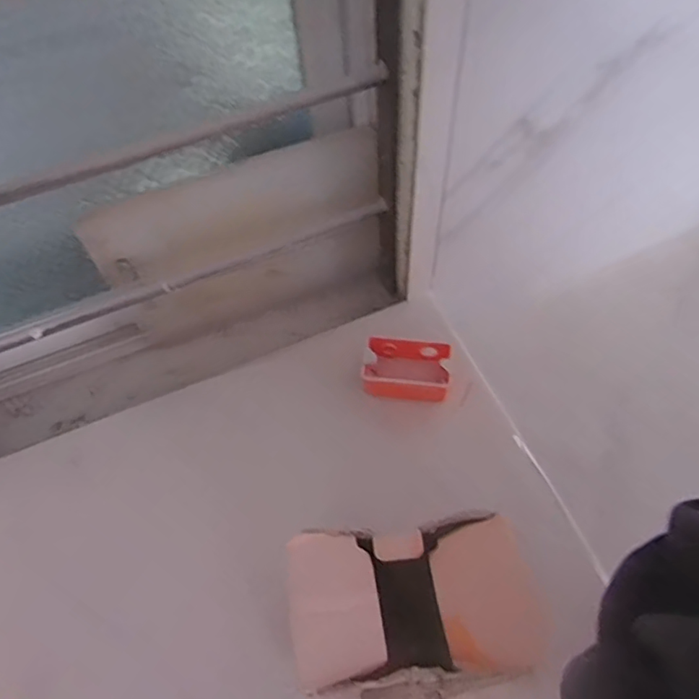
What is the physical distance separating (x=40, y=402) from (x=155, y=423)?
0.652ft

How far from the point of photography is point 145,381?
0.78m

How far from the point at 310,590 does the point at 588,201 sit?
763 millimetres

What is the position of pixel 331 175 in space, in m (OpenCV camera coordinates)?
(-0.022, -0.212, 0.675)

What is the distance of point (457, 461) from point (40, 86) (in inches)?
23.45

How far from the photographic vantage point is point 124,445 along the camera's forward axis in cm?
67.9

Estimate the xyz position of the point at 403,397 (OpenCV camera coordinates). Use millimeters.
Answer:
(66, 59, 681)

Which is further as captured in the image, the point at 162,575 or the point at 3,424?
the point at 3,424

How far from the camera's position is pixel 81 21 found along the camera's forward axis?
0.51 meters

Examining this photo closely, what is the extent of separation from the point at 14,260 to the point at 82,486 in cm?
28.0

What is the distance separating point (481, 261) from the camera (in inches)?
32.98

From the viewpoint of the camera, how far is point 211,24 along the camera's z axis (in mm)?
535

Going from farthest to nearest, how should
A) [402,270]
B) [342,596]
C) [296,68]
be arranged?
[402,270]
[296,68]
[342,596]

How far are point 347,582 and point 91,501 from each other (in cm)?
35.8

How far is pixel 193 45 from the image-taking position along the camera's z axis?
0.55 metres

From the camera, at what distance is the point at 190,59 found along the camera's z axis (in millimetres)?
557

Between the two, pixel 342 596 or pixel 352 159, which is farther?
pixel 352 159

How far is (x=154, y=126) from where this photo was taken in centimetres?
60.4

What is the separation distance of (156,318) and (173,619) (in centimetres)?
36.8

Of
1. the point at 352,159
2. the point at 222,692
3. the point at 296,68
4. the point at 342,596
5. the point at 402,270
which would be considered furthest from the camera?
the point at 402,270

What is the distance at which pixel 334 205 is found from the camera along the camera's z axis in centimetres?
69.3

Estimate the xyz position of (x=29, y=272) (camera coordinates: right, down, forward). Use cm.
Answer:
(-39.6, -9.5, 68.2)
